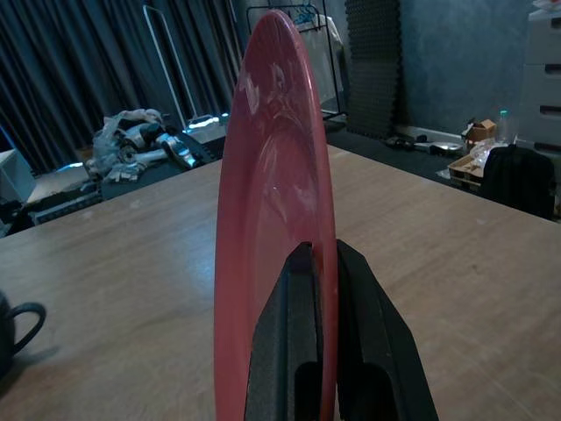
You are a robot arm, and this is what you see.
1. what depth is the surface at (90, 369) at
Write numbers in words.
Thirty-two centimetres.
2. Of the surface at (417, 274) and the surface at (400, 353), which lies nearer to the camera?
The surface at (400, 353).
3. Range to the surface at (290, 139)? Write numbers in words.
Fifteen centimetres.
